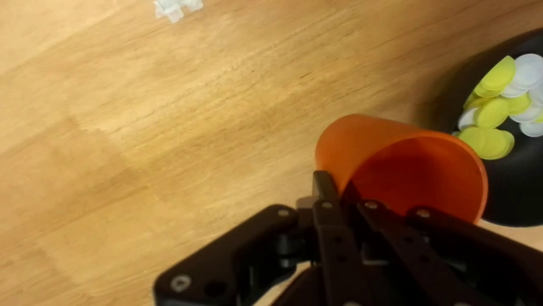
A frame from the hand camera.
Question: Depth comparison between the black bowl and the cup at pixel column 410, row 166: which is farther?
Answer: The black bowl

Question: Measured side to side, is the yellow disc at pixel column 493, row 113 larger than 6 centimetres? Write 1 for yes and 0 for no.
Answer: 0

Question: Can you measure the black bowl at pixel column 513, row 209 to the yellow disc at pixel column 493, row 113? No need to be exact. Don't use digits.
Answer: Nine centimetres

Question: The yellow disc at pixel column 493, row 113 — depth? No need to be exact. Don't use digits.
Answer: Twenty-nine centimetres

